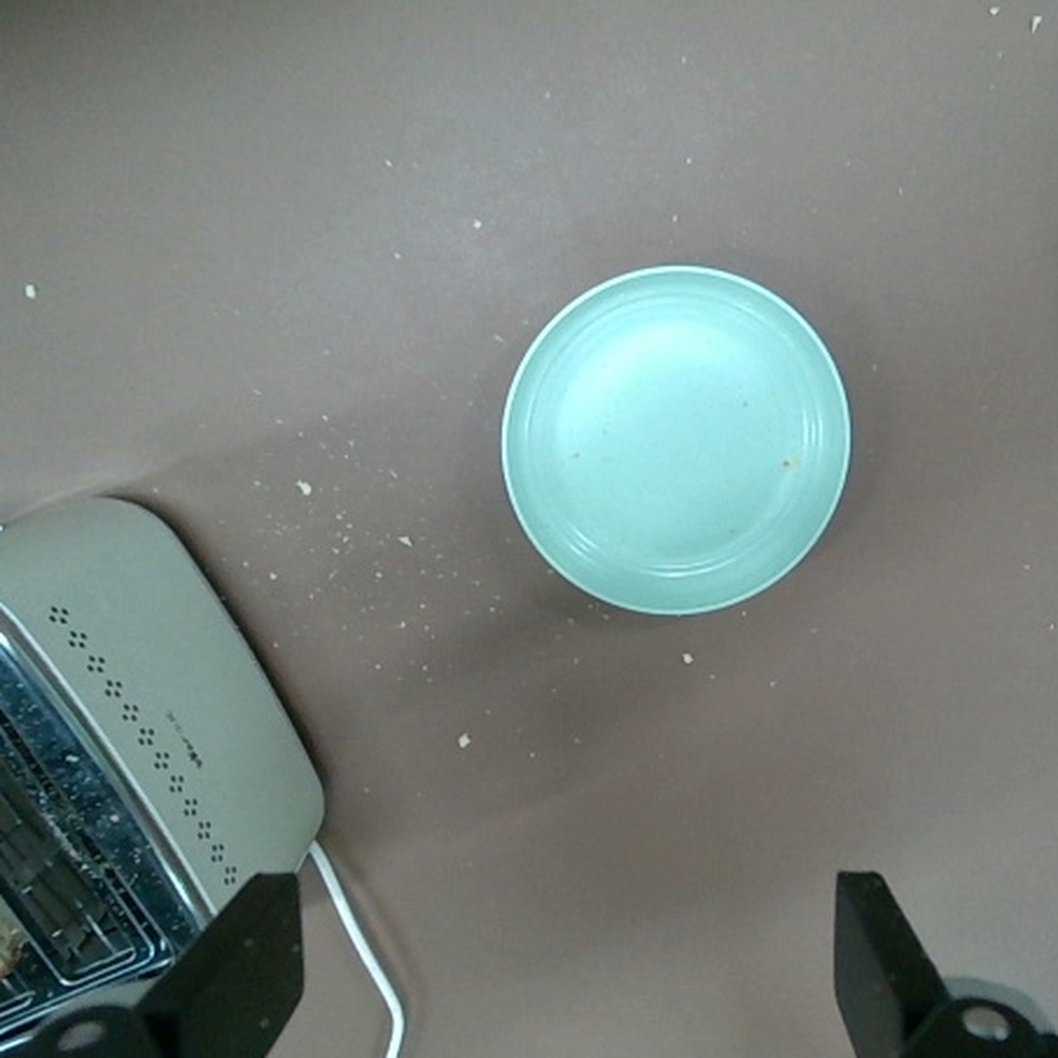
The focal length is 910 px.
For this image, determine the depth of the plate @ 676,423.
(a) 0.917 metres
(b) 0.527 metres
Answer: b
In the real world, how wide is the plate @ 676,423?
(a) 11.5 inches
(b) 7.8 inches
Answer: b
